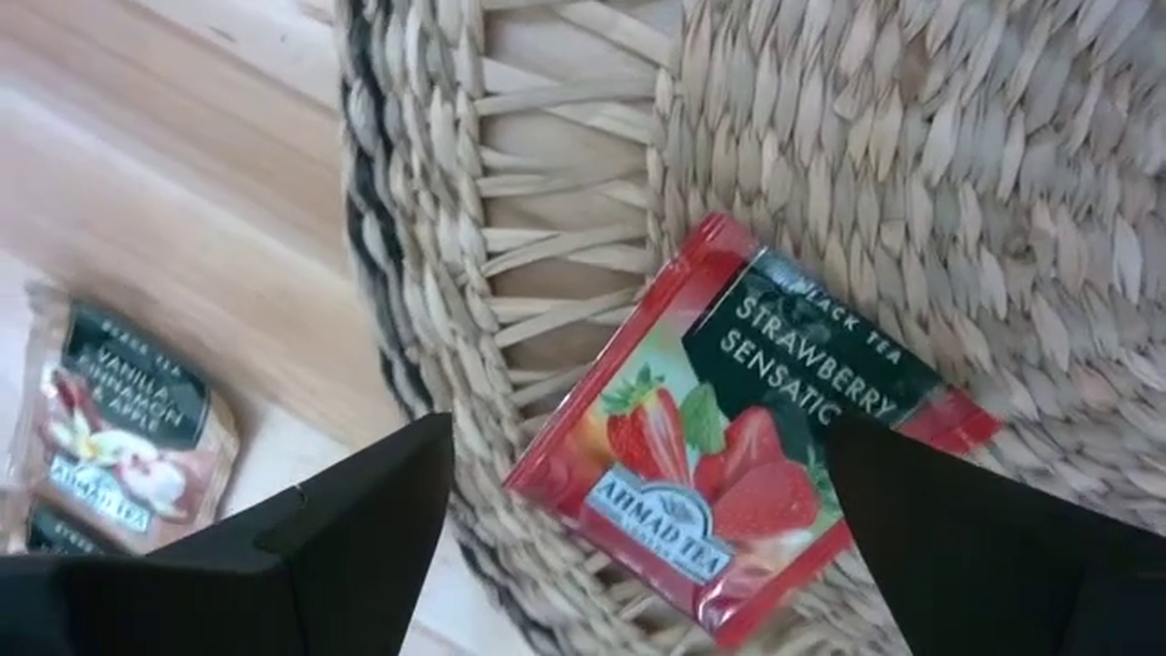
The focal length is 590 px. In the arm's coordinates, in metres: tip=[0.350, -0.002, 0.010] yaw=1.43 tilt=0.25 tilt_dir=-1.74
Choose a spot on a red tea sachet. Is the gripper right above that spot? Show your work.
Red tea sachet: pixel (751, 423)
Going straight down, the gripper lands at: (643, 431)
Offset right in the image ~ 0.019 m
Offset up in the image ~ 0.003 m
Image right, in the arm's axes = (cos(yaw), sin(yaw)) = (cos(1.43), sin(1.43)) = (0.140, 0.990)
Image up, in the arm's axes = (-sin(yaw), cos(yaw)) = (-0.990, 0.140)
Move = offset right * image right + offset up * image up = 0.019 * (0.140, 0.990) + 0.003 * (-0.990, 0.140) = (0.000, 0.019) m
New position = tip + move = (0.350, -0.002) + (0.000, 0.019) = (0.350, 0.017) m
Distance to move = sqrt(0.000**2 + 0.019**2) = 0.019 m
Lined up (within 0.02 m)? 0.019 < 0.02, so yes
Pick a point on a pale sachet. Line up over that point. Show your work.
Pale sachet: pixel (115, 423)
Going straight down, the gripper lands at: (643, 431)
Offset right in the image ~ -0.147 m
Offset up in the image ~ -0.025 m
Image right, in the arm's axes = (cos(yaw), sin(yaw)) = (cos(1.43), sin(1.43)) = (0.140, 0.990)
Image up, in the arm's axes = (-sin(yaw), cos(yaw)) = (-0.990, 0.140)
Move = offset right * image right + offset up * image up = -0.147 * (0.140, 0.990) + (-0.025) * (-0.990, 0.140) = (0.004, -0.149) m
New position = tip + move = (0.350, -0.002) + (0.004, -0.149) = (0.354, -0.151) m
Distance to move = sqrt(0.004**2 + (-0.149)**2) = 0.149 m
Lined up to begin with (within 0.02 m)? 0.149 >= 0.02, so no
